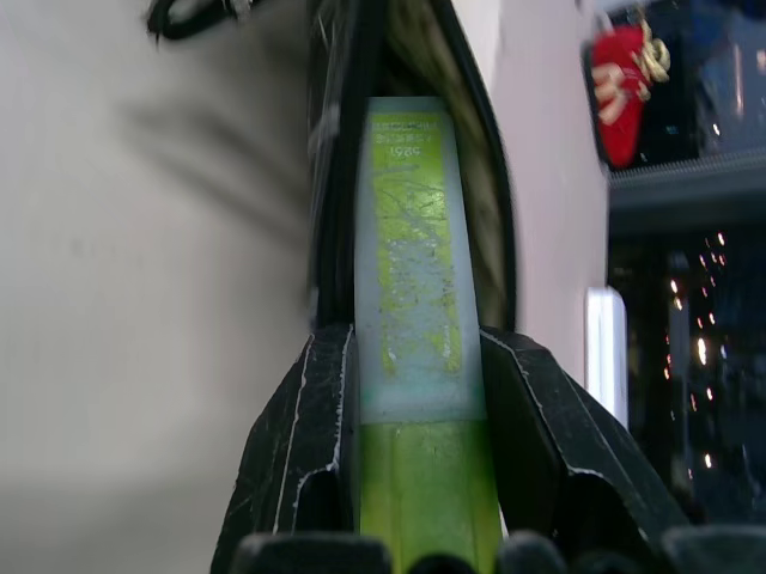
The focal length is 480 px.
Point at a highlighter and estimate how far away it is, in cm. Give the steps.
Location: (412, 311)
Opposite edges: (357, 336), (479, 336)
Size in the image = 479 - 357 = 122 px
Physical size ≈ 2.4 cm
Depth = focal length * physical size / size in the image = 480 * 2.4 / 122 = 9.4 cm
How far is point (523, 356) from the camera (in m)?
0.08
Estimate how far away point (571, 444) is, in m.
0.06
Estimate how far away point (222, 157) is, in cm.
17.3
